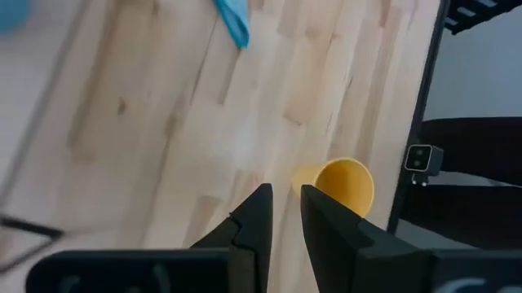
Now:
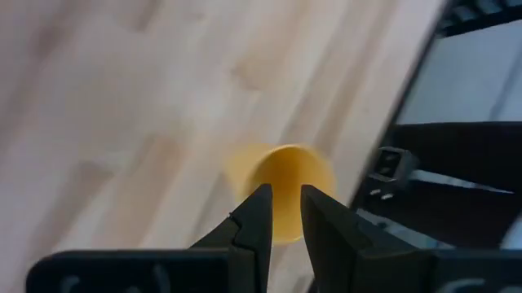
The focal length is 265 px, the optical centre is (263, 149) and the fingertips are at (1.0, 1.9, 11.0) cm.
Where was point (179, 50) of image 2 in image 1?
[246, 110]
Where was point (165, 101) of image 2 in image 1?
[242, 145]
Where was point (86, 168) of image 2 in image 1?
[203, 200]
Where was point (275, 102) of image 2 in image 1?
[317, 131]
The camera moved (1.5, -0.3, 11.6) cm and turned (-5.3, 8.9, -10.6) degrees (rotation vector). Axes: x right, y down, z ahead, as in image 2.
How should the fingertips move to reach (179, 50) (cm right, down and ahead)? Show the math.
Match in image 1: (246, 110)
Lens distortion: small
With the camera's turn undone = (246, 110) rotated by (5.3, -8.9, 10.6) degrees = (214, 77)
Parallax in x = 214 - 179 = 35 px
Pixels from centre = 214 - 263 = -49 px
Depth = (focal length × move right - pixels from centre × move ahead) / parallax = (265 × 1.5 - (-49) × 11.6) / 35 = (397.5 - (-568.4)) / 35 = 965.9 / 35 = 27.6 cm
Right of the camera = (x - centre x) × depth / focal length = (179 - 263) × 27.6 / 265 = -8.7 cm
Down from the camera = (y - centre y) × depth / focal length = (50 - 149) × 27.6 / 265 = -10.3 cm
Offset = (right, down, depth) - fingertips = (-8.7, -10.3, 27.6) - (1.0, 1.9, 11.0) = (-9.7, -12.2, 16.6) cm
Between the fingers? no
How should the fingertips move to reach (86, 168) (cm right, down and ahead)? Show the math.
Match in image 1: (203, 200)
Lens distortion: small
With the camera's turn undone = (203, 200) rotated by (5.3, -8.9, 10.6) degrees = (152, 161)
Parallax in x = 152 - 86 = 66 px
Pixels from centre = 152 - 263 = -111 px
Depth = (focal length × move right - pixels from centre × move ahead) / parallax = (265 × 1.5 - (-111) × 11.6) / 66 = (397.5 - (-1287.6)) / 66 = 1685.1 / 66 = 25.5 cm
Right of the camera ≈ -17.2 cm
Down from the camera ≈ 1.9 cm
Offset = (right, down, depth) - fingertips = (-17.2, 1.9, 25.5) - (1.0, 1.9, 11.0) = (-18.2, 0.0, 14.5) cm
Between the fingers? no
